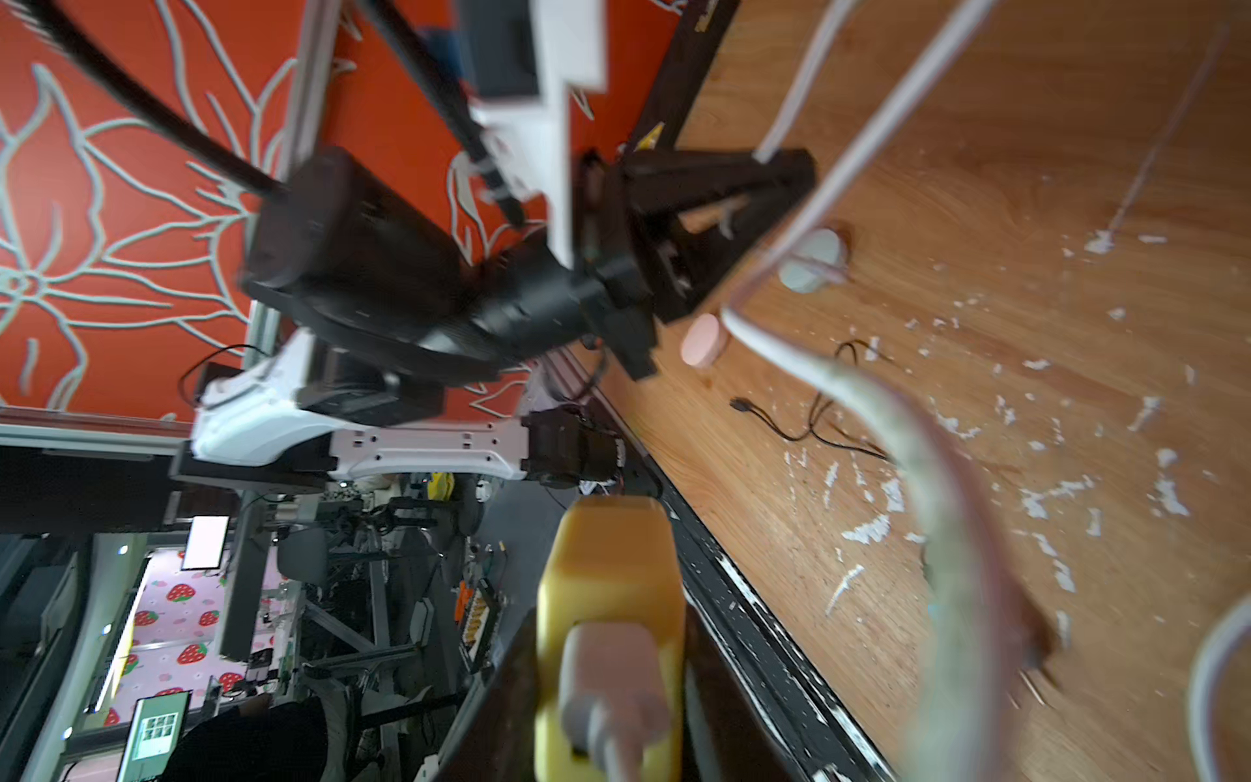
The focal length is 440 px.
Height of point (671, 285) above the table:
259 mm.
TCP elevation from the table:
326 mm.
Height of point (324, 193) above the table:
389 mm.
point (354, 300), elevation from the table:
371 mm.
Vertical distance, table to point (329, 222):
386 mm.
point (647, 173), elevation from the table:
285 mm.
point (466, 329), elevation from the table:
320 mm.
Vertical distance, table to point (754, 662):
0 mm.
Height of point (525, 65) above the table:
346 mm.
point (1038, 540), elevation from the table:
0 mm.
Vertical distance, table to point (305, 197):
394 mm.
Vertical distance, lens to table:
393 mm.
